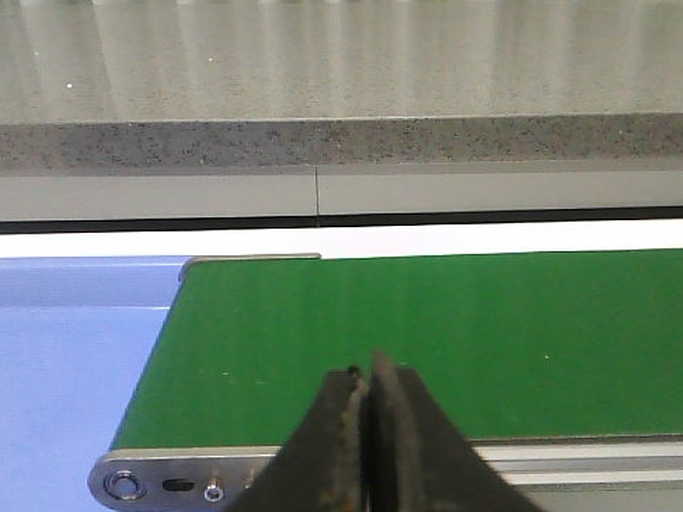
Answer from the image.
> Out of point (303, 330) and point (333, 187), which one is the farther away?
point (333, 187)
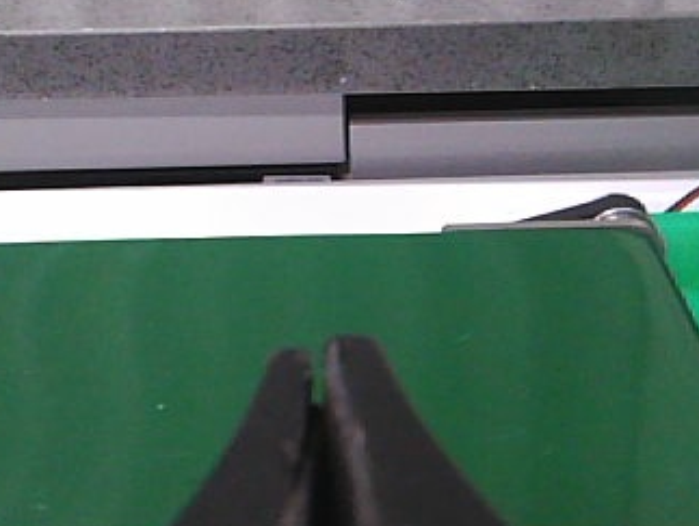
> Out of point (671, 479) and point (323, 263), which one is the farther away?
point (323, 263)
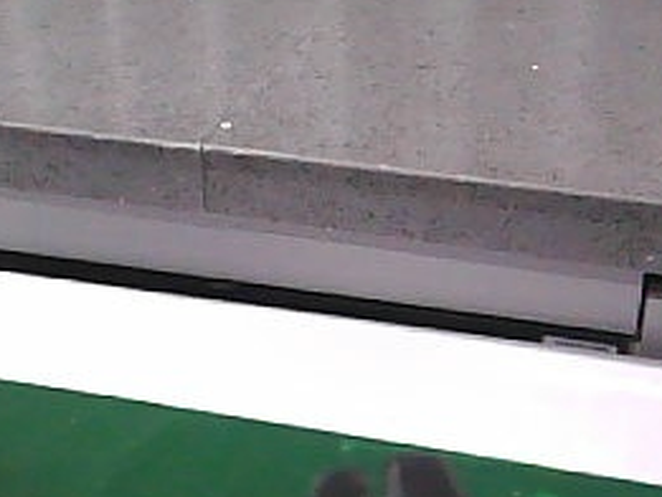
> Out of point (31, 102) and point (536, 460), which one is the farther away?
point (31, 102)
